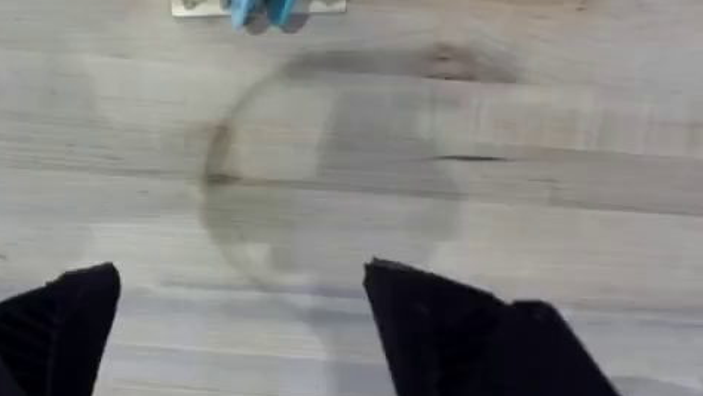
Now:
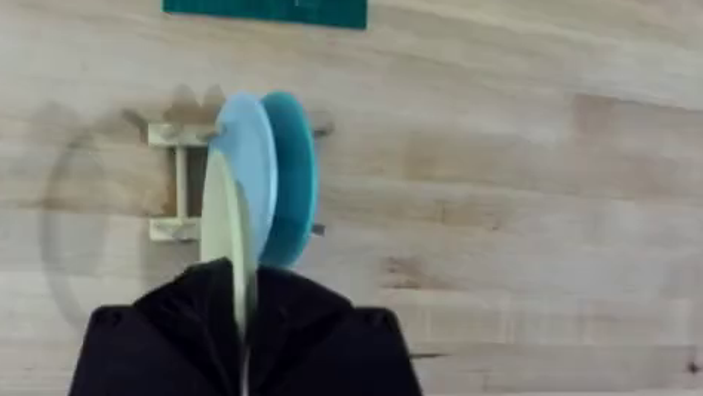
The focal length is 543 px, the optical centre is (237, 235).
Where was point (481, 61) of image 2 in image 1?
out of view
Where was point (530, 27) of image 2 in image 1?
out of view
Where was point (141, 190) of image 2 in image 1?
out of view
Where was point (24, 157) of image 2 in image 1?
out of view
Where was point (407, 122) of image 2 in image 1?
out of view
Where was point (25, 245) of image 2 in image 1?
[62, 25]
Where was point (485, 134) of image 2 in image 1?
out of view
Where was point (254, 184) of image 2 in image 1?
out of view
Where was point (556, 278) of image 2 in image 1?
[663, 73]
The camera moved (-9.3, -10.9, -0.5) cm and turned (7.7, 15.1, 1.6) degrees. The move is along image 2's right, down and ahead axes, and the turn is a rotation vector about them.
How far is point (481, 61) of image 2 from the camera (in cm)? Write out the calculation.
Match in image 1: out of view, so can't triangulate
Depth ≈ 45.9 cm
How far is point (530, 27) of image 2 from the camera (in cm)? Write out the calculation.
Match in image 1: out of view, so can't triangulate
Depth ≈ 46.7 cm
